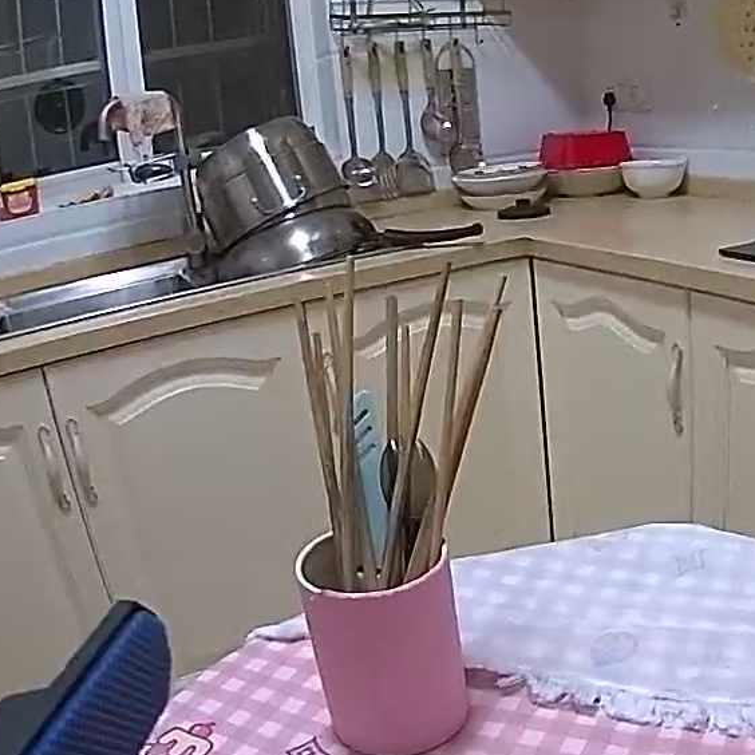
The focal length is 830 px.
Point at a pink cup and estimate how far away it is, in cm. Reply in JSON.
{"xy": [386, 645], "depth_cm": 38.9}
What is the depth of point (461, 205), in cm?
193.8
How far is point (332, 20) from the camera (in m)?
1.755
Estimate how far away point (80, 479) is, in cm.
114.7
